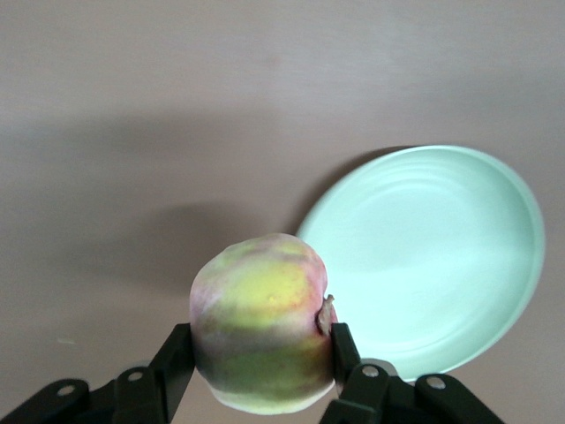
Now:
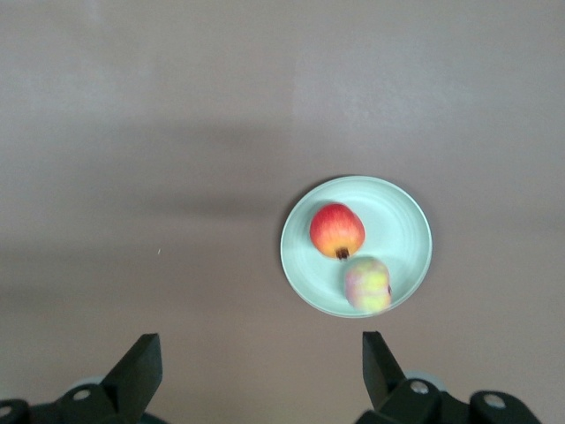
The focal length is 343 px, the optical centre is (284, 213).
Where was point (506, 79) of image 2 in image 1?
out of view
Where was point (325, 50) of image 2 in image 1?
out of view
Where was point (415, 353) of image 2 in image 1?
[501, 407]
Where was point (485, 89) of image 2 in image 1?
out of view
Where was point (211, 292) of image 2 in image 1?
hidden
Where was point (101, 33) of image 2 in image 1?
out of view
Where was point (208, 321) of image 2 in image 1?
out of view
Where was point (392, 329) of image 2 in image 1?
[467, 381]
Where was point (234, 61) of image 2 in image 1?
out of view
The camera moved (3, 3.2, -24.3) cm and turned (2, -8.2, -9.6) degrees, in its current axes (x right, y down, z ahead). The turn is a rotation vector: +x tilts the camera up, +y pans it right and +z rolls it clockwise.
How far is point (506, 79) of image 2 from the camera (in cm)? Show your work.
Match in image 1: out of view, so can't triangulate
Estimated depth ≈ 45.2 cm
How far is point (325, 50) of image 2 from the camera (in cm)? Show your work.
Match in image 1: out of view, so can't triangulate
Estimated depth ≈ 46.0 cm
